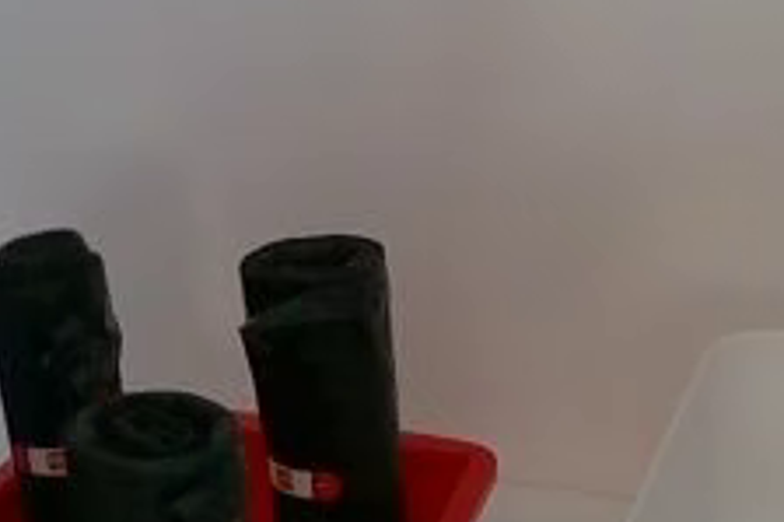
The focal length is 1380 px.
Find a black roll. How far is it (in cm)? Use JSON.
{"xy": [316, 292], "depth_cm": 43.0}
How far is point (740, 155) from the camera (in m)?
0.550
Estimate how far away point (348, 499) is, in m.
0.458
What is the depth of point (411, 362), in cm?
62.9
